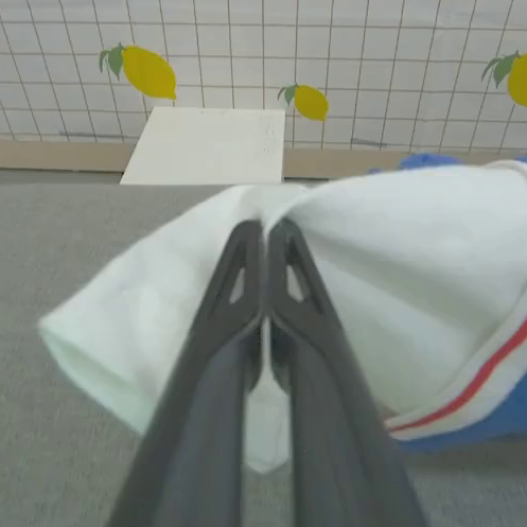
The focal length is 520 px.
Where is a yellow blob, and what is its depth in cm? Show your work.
Location: (151, 76)
Opposite edges: (109, 49), (174, 88)
Size in pixels = √((174 − 109)² + (88 − 49)²) = 76 px
Real size ≈ 11.3 cm
Depth = focal length × real size ÷ size in pixels = 520 × 11.3 ÷ 76 = 77.3 cm
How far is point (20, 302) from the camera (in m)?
0.261
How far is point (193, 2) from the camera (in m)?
0.725
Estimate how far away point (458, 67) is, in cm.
76.1
